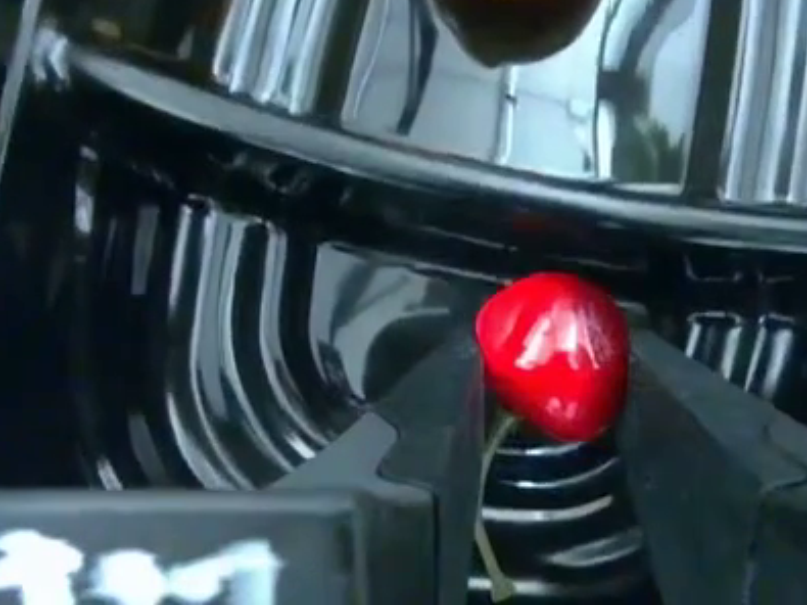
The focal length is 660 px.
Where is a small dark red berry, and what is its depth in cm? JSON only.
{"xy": [554, 354], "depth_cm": 9.9}
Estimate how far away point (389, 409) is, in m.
0.074
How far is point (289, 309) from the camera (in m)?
0.139
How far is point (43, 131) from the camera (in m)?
0.102
